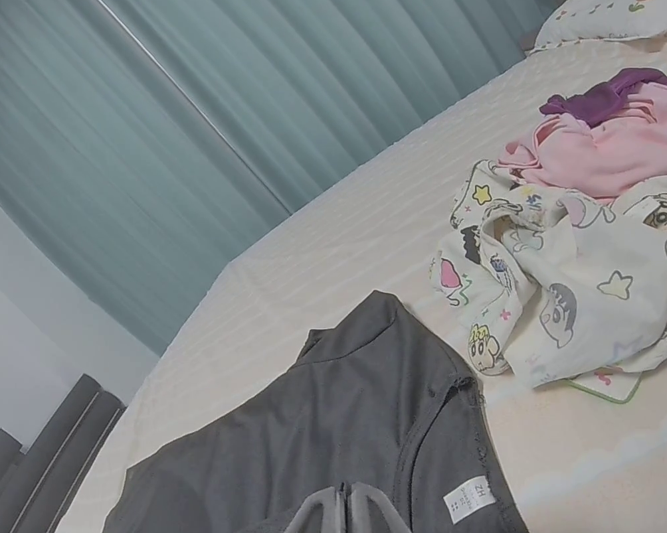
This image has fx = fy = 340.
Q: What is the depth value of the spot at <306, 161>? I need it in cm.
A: The camera is 166 cm from the spot at <306, 161>.
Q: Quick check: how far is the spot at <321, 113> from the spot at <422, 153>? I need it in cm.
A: Straight line: 83 cm.
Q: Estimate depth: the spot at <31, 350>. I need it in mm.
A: Maybe 1774 mm.
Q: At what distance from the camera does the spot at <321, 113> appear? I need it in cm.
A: It's about 154 cm away.
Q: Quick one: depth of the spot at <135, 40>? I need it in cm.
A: 140 cm.
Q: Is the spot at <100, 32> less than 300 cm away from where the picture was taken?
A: yep
